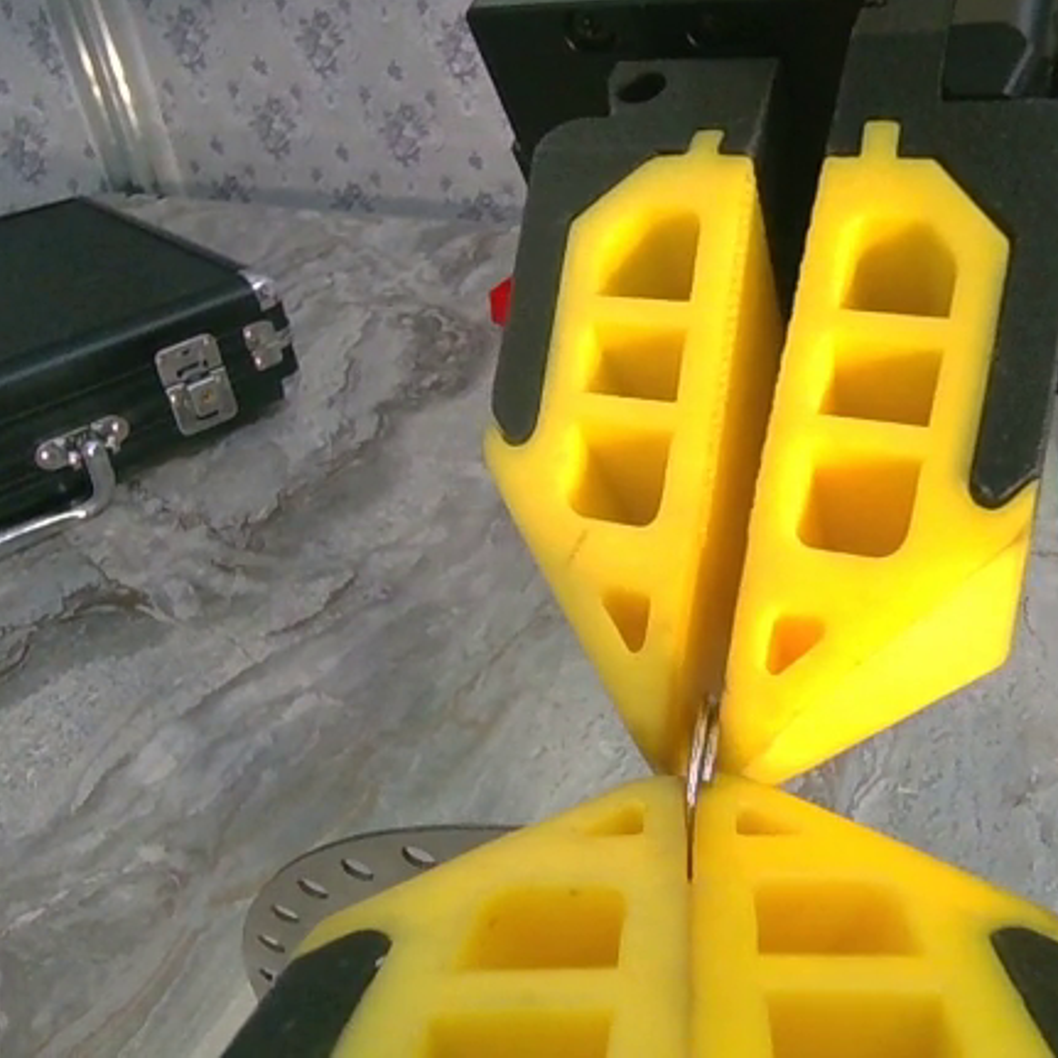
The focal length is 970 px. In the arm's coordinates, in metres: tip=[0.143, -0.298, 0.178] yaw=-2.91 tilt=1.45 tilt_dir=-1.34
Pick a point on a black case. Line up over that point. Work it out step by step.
Black case: at (45, 322)
Where the gripper would land: (683, 832)
Error right in the image ≈ -0.267 m
Error up in the image ≈ 0.309 m
Image right, in the arm's axes = (cos(yaw), sin(yaw)) = (cos(-2.91), sin(-2.91)) = (-0.973, -0.230)
Image up, in the arm's axes = (-sin(yaw), cos(yaw)) = (0.230, -0.973)
Move = error right × image right + error up × image up = -0.267 × (-0.973, -0.230) + 0.309 × (0.230, -0.973) = (0.331, -0.239) m
Goal = tip + move = (0.143, -0.298) + (0.331, -0.239) = (0.474, -0.537) m
Length of the move = √(0.331² + (-0.239)²) = 0.408 m
Lined up to begin with (within 0.02 m)? 0.408 ≥ 0.02, so no
